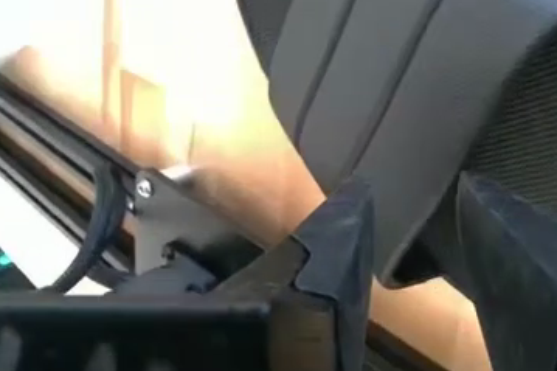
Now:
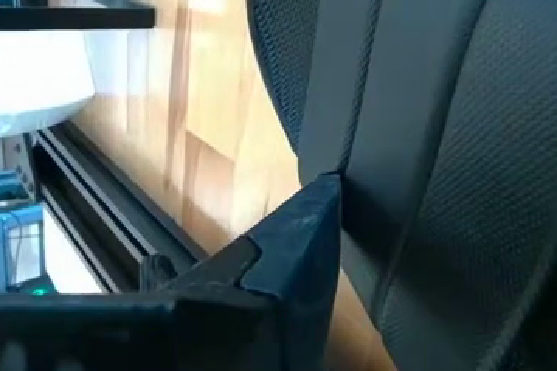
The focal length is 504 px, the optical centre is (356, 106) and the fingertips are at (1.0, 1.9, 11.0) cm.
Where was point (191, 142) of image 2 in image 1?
[126, 78]
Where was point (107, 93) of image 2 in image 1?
[37, 43]
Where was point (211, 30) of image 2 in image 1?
out of view
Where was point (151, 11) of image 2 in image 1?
out of view
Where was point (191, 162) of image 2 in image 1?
[126, 96]
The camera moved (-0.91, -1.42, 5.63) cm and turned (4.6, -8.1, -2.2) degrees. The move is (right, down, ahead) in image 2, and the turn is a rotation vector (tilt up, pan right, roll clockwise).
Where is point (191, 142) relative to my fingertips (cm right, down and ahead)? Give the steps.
Match in image 1: (126, 78)
Lens distortion: small
Without the rotation = (126, 78) rotated by (-4.6, 8.1, 2.2) degrees = (208, 112)
Parallax in y = 112 - 142 = -30 px
Pixels from centre = 112 - 106 = 6 px
Depth = (focal length * move down - pixels from centre * move ahead) / parallax = (504 * (-1.42) - 6 * 5.63) / (-30) = (-715.68 - 33.78) / (-30) = -749.46 / (-30) = 25.0 cm
Right of the camera = (x - centre x) * depth / focal length = (191 - 356) * 25.0 / 504 = -8.2 cm
Down from the camera = (y - centre y) * depth / focal length = (142 - 106) * 25.0 / 504 = 1.8 cm
From the fingertips = (right, down, depth) - fingertips = (-8.2, 1.8, 25.0) - (1.0, 1.9, 11.0) = (-9.2, -0.1, 14.0) cm
Is that point where the fingertips would close? no
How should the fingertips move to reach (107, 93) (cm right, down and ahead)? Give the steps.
Match in image 1: (37, 43)
Lens distortion: small
Without the rotation = (37, 43) rotated by (-4.6, 8.1, 2.2) degrees = (133, 77)
Parallax in x = 133 - 107 = 26 px
Pixels from centre = 133 - 356 = -223 px
Depth = (focal length * move right - pixels from centre * move ahead) / parallax = (504 * (-0.91) - (-223) * 5.63) / 26 = (-458.64 - (-1255.49)) / 26 = 796.85 / 26 = 30.6 cm
Right of the camera = (x - centre x) * depth / focal length = (107 - 356) * 30.6 / 504 = -15.1 cm
Down from the camera = (y - centre y) * depth / focal length = (93 - 106) * 30.6 / 504 = -0.8 cm
From the fingertips = (right, down, depth) - fingertips = (-15.1, -0.8, 30.6) - (1.0, 1.9, 11.0) = (-16.1, -2.7, 19.6) cm
Is that point where the fingertips would close? no
